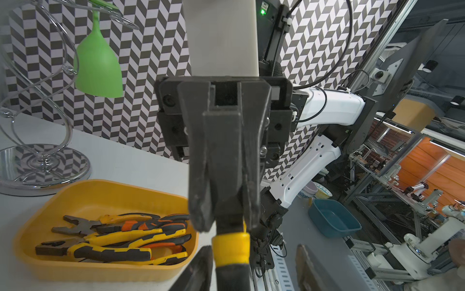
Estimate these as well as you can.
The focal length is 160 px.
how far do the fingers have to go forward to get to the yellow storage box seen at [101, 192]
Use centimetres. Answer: 22.0 cm
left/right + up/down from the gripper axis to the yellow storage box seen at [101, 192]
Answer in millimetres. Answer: 317 mm to the left, 136 mm down
